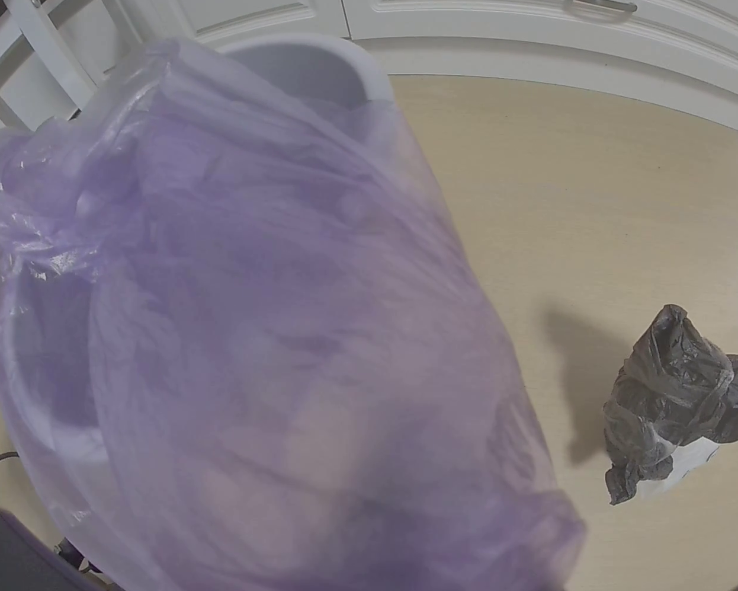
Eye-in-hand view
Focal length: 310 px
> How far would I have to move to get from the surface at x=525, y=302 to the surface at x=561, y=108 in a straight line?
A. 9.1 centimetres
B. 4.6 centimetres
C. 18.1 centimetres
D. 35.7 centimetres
D. 35.7 centimetres
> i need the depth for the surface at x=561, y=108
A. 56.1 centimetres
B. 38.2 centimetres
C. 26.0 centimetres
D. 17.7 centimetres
B. 38.2 centimetres
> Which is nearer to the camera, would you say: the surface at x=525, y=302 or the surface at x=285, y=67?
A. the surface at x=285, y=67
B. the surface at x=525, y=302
A. the surface at x=285, y=67
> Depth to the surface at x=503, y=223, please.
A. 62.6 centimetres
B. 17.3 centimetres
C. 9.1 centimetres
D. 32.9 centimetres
D. 32.9 centimetres
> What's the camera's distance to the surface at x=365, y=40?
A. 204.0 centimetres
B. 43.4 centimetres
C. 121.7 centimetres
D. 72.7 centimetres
B. 43.4 centimetres
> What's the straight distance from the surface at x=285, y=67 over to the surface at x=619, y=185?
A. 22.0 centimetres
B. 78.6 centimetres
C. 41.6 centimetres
C. 41.6 centimetres
